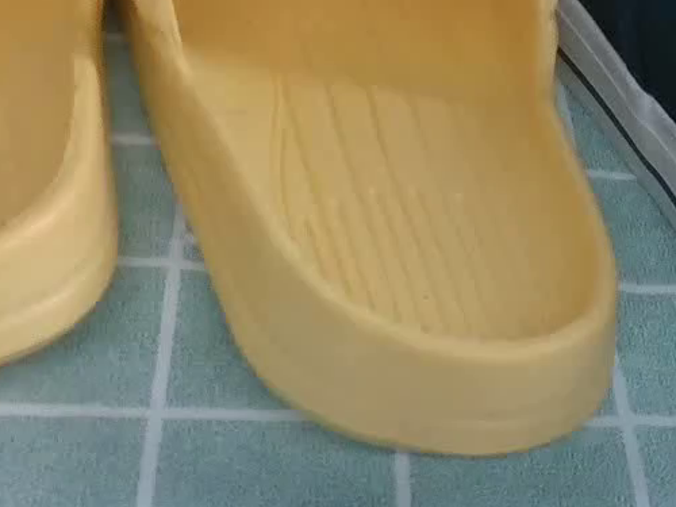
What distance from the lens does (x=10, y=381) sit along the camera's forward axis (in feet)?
0.801

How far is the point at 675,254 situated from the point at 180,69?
12.2 centimetres

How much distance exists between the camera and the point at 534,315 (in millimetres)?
242

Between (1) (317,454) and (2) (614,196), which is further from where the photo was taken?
(2) (614,196)

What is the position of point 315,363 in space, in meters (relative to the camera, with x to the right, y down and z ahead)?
(-0.004, 0.020, 0.222)

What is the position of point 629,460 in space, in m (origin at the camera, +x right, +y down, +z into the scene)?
(0.059, 0.042, 0.243)

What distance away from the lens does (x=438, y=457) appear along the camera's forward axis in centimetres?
23.9

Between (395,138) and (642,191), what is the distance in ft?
0.217

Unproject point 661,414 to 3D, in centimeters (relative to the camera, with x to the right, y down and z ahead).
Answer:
(6.8, 3.4, 25.1)

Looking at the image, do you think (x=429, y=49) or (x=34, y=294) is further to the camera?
(x=429, y=49)

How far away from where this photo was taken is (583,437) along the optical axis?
24.5 centimetres

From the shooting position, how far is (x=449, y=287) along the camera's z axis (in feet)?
0.823

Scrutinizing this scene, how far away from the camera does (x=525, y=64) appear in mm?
290

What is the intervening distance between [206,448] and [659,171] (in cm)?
12.6

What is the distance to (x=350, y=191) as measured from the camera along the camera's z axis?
0.270 metres

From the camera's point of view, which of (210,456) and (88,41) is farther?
(88,41)

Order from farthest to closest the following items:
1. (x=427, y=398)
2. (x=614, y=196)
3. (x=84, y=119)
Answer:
(x=614, y=196) > (x=84, y=119) > (x=427, y=398)

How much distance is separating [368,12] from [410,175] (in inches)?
2.44

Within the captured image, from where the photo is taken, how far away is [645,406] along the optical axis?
9.94 inches

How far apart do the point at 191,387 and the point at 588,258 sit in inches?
3.31

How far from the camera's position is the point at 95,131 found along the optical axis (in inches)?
10.08

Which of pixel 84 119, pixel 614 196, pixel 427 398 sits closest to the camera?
pixel 427 398

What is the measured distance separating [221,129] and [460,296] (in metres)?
0.060
